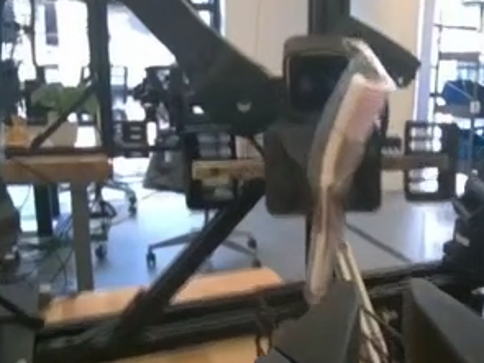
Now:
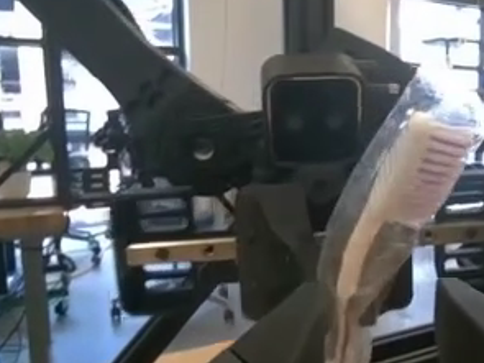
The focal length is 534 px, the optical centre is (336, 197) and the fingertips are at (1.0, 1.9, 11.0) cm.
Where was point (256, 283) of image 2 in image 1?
[277, 194]
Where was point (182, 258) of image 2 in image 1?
[228, 176]
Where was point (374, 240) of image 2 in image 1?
[338, 150]
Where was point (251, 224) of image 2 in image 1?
[274, 153]
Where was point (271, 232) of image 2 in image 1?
[288, 157]
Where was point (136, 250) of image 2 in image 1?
[198, 167]
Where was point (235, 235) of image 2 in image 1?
[263, 161]
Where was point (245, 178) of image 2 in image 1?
[271, 123]
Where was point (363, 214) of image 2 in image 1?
[329, 140]
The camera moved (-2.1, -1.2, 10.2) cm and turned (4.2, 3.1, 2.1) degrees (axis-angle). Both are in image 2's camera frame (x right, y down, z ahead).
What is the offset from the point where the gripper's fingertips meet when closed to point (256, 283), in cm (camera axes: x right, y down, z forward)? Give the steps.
In image 1: (277, 194)
Lens distortion: small
Corrected for the turn = (277, 194) rotated by (-4.2, -3.1, -2.1) degrees = (248, 236)
Parallax in y = 236 − 283 = -47 px
Pixels from centre = 236 − 197 = 39 px
Depth = (focal length × move down − pixels from centre × move ahead) ÷ parallax = (534 × (-1.2) − 39 × 10.2) ÷ (-47) = (-640.8 − 397.8) ÷ (-47) = -1038.6 ÷ (-47) = 22.1 cm
Right of the camera = (x − centre x) × depth ÷ focal length = (256 − 336) × 22.1 ÷ 534 = -3.3 cm
Down from the camera = (y − centre y) × depth ÷ focal length = (283 − 197) × 22.1 ÷ 534 = 3.6 cm
Offset = (right, down, depth) − fingertips = (-3.3, 3.6, 22.1) − (1.0, 1.9, 11.0) = (-4.3, 1.7, 11.1) cm
If I closed now, would that point be between the fingertips? no
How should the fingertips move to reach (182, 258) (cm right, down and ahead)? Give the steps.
In image 1: (228, 176)
Lens distortion: small
Corrected for the turn = (228, 176) rotated by (-4.2, -3.1, -2.1) degrees = (198, 220)
Parallax in y = 220 − 258 = -38 px
Pixels from centre = 220 − 197 = 23 px
Depth = (focal length × move down − pixels from centre × move ahead) ÷ parallax = (534 × (-1.2) − 23 × 10.2) ÷ (-38) = (-640.8 − 234.6) ÷ (-38) = -875.4 ÷ (-38) = 23.0 cm
Right of the camera = (x − centre x) × depth ÷ focal length = (182 − 336) × 23.0 ÷ 534 = -6.6 cm
Down from the camera = (y − centre y) × depth ÷ focal length = (258 − 197) × 23.0 ÷ 534 = 2.6 cm
Offset = (right, down, depth) − fingertips = (-6.6, 2.6, 23.0) − (1.0, 1.9, 11.0) = (-7.6, 0.7, 12.0) cm
If I closed now, would that point be between the fingertips? no
